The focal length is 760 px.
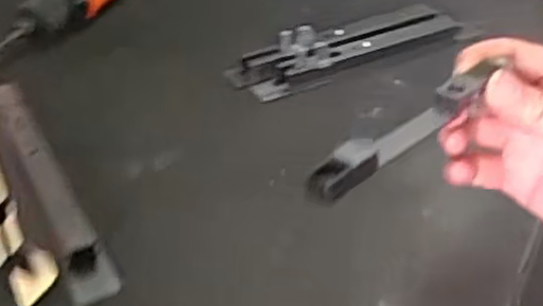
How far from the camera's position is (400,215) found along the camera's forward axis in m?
0.484

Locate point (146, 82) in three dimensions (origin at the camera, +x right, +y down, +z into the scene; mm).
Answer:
(-95, -54, 576)

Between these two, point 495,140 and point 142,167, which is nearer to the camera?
point 495,140

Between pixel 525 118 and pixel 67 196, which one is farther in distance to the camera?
pixel 67 196

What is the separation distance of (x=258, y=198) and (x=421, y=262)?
0.109 m

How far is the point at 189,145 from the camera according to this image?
1.731 feet

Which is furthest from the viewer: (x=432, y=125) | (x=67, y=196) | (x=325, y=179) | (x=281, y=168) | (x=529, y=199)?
(x=281, y=168)

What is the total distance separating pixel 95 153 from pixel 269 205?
0.121 meters

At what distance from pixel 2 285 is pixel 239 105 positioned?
0.216 meters

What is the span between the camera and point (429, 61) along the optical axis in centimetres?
60.7

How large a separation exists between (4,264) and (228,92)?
223mm

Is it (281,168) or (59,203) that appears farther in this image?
(281,168)

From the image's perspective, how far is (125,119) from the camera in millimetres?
540

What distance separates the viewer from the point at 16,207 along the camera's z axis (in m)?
0.432

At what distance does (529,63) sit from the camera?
1.308ft

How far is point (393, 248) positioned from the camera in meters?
0.474

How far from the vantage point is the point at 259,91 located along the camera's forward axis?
0.569 meters

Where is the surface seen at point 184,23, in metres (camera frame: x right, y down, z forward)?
(-0.073, -0.109, 0.637)

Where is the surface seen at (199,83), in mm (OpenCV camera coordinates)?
(-55, -53, 579)

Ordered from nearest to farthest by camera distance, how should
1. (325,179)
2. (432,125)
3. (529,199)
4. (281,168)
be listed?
1. (325,179)
2. (432,125)
3. (529,199)
4. (281,168)

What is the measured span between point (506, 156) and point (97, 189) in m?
0.249

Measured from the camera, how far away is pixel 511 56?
0.391 meters

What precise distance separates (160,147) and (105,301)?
139 mm
